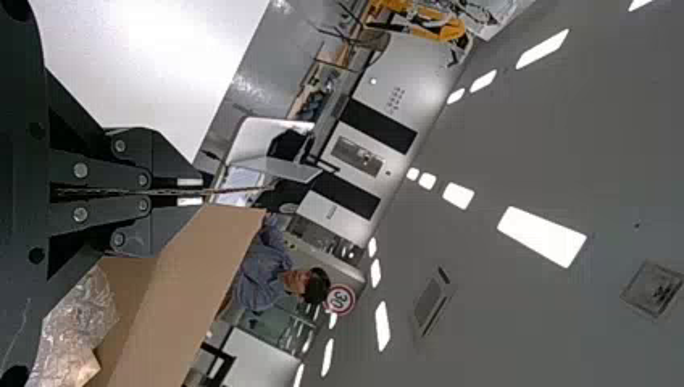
- Find the real distance, not the image one, between point (575, 178) and point (400, 236).
1) 4.48 m 2) 2.25 m
- 1)
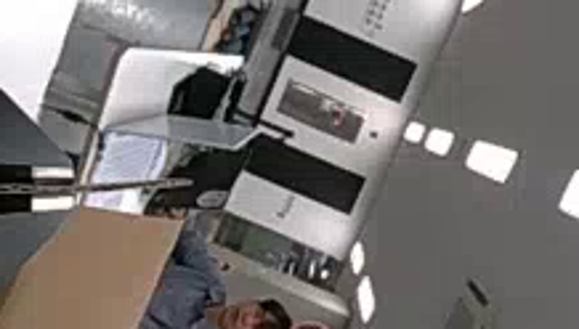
- Find the real distance, not the image one, between point (519, 253) and point (35, 17).
1) 3.89 m 2) 7.10 m
- 1)
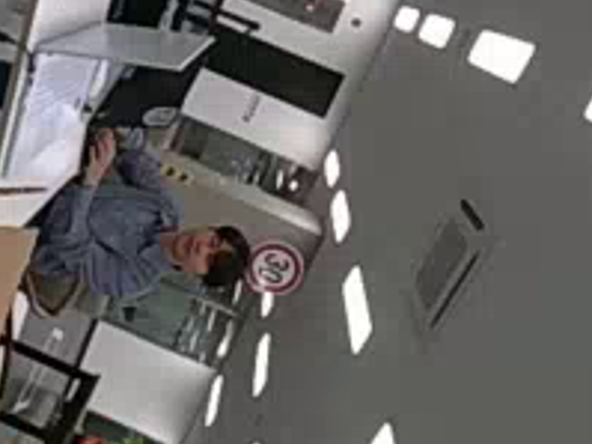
- Find the real distance, not the image one, between point (242, 323) and point (81, 219).
1) 9.15 m 2) 4.87 m
- 1)
